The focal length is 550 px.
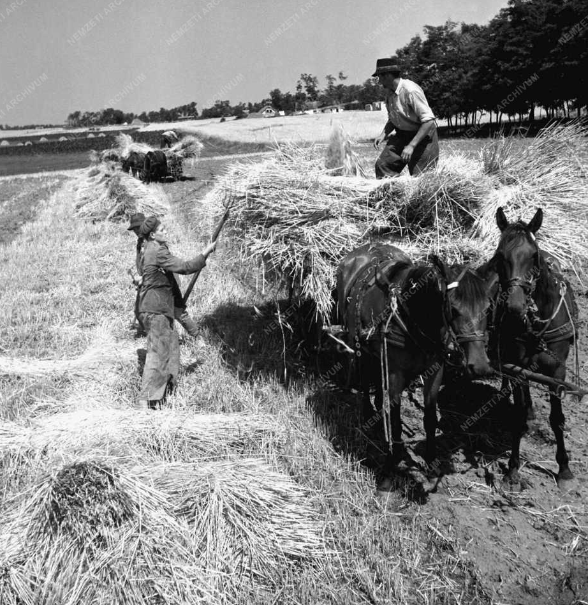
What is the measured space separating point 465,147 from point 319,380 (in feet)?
56.5

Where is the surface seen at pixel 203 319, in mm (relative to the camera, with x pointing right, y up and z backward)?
(-1266, -234, -7629)

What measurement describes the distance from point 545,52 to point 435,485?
40405 millimetres

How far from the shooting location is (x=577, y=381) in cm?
448

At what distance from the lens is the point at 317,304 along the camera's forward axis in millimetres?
5179

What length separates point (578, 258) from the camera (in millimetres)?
5537

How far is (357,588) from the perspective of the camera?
10.7 feet

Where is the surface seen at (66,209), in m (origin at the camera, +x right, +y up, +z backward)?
(-7.89, 3.24, -18.91)

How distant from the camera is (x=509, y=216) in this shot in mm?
5039

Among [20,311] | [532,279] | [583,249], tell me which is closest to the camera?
[532,279]

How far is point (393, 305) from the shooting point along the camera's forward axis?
13.0ft

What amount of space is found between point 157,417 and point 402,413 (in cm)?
236

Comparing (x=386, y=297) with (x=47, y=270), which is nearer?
(x=386, y=297)

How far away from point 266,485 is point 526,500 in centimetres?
193

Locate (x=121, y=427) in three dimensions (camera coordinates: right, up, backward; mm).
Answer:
(-1399, -1010, -4444)

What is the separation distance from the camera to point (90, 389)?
5545mm

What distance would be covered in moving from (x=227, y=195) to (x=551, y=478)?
3.98m

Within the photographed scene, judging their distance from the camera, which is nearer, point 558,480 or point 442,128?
point 558,480

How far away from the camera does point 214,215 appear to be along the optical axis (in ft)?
20.1

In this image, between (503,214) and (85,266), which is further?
(85,266)

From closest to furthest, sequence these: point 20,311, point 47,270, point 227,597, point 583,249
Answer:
point 227,597, point 583,249, point 20,311, point 47,270

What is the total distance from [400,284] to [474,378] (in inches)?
33.6

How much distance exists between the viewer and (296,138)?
262 inches
